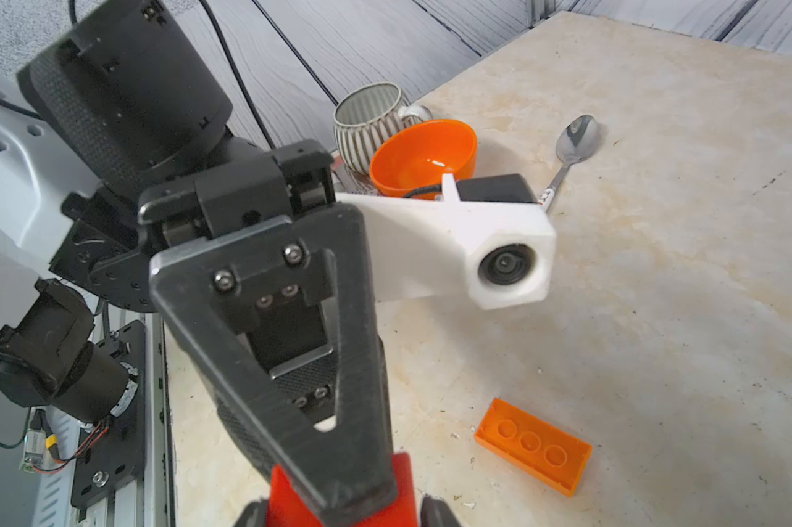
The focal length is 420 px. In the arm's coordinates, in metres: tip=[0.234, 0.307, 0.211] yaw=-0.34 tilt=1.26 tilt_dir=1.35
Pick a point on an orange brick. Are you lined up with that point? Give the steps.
Orange brick: at (524, 439)
Going straight down, the gripper lands at: (352, 510)
Offset right in the image ≈ 0.048 m
Offset up in the image ≈ 0.087 m
Image right, in the arm's axes = (cos(yaw), sin(yaw)) = (cos(-0.34), sin(-0.34)) = (0.943, -0.333)
Image up, in the arm's axes = (-sin(yaw), cos(yaw)) = (0.333, 0.943)
Move = offset right × image right + offset up × image up = 0.048 × (0.943, -0.333) + 0.087 × (0.333, 0.943) = (0.074, 0.066) m
Target = tip + move = (0.234, 0.307) + (0.074, 0.066) = (0.308, 0.373) m
Distance to move = √(0.074² + 0.066²) = 0.099 m
Lined up (within 0.02 m)? 0.099 ≥ 0.02, so no
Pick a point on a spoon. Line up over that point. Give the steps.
Spoon: at (577, 141)
Going straight down, the gripper lands at: (352, 510)
Offset right in the image ≈ 0.170 m
Offset up in the image ≈ 0.348 m
Image right, in the arm's axes = (cos(yaw), sin(yaw)) = (cos(-0.34), sin(-0.34)) = (0.943, -0.333)
Image up, in the arm's axes = (-sin(yaw), cos(yaw)) = (0.333, 0.943)
Move = offset right × image right + offset up × image up = 0.170 × (0.943, -0.333) + 0.348 × (0.333, 0.943) = (0.276, 0.272) m
Target = tip + move = (0.234, 0.307) + (0.276, 0.272) = (0.510, 0.579) m
Distance to move = √(0.276² + 0.272²) = 0.388 m
Already lined up (within 0.02 m)? 0.388 ≥ 0.02, so no
